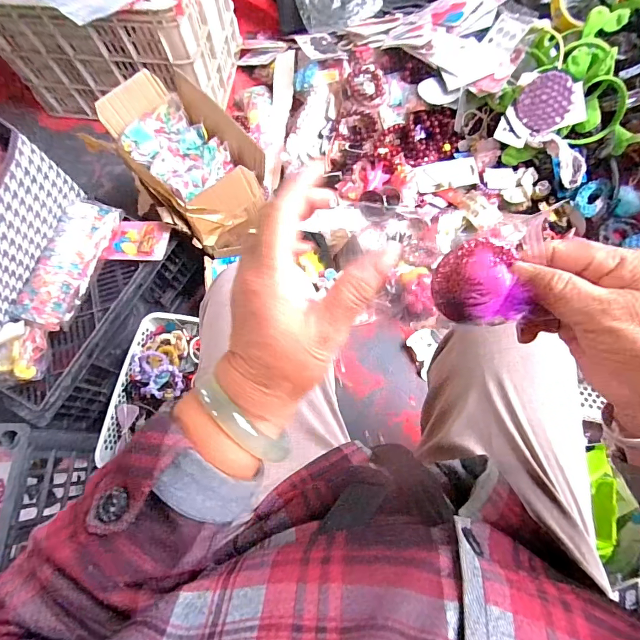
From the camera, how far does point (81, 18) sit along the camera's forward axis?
0.723 metres

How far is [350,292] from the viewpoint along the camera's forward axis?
0.202 m

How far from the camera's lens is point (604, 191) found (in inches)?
34.10

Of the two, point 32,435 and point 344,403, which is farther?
point 344,403

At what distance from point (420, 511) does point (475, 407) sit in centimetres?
15.9

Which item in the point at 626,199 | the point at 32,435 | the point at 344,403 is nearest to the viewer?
the point at 32,435

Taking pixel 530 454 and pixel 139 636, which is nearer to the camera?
pixel 139 636

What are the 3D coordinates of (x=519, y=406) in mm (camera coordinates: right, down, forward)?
(191, 82, 374)

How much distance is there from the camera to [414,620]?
17.9 centimetres

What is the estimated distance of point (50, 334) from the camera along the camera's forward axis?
65.4cm

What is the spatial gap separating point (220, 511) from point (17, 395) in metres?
0.617

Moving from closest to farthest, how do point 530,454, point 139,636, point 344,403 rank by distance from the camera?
point 139,636, point 530,454, point 344,403

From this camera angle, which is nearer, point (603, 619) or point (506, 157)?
point (603, 619)

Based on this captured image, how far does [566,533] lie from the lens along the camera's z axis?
0.340 meters

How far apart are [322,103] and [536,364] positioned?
0.792 metres

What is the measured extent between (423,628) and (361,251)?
0.742 m

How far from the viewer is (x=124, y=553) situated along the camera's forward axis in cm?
21.0

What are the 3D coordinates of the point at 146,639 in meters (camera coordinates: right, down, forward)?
(-0.077, 0.142, 0.174)

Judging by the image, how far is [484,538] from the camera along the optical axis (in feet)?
0.785

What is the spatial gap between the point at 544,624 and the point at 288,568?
127mm

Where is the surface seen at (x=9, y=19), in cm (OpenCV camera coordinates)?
(-64.4, -62.3, 81.0)

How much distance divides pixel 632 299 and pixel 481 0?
107.3 cm

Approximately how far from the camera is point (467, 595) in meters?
0.192
